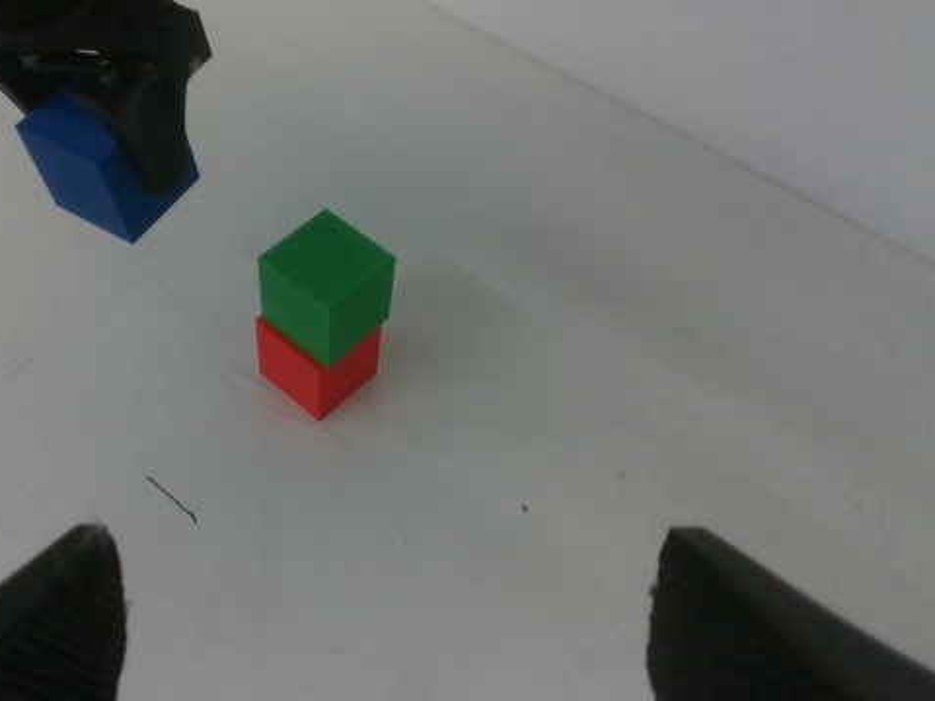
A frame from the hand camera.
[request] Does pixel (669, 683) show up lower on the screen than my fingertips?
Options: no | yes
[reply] yes
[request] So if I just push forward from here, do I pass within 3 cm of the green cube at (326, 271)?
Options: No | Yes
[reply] No
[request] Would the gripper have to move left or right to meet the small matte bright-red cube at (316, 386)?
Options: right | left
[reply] left
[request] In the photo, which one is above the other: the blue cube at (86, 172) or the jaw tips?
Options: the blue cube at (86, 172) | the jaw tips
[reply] the blue cube at (86, 172)
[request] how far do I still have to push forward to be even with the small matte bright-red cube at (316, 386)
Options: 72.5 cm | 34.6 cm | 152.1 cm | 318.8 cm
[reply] 34.6 cm
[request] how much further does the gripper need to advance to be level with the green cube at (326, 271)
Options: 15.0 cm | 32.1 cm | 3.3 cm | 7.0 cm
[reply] 32.1 cm
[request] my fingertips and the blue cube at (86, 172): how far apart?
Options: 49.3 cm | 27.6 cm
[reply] 27.6 cm
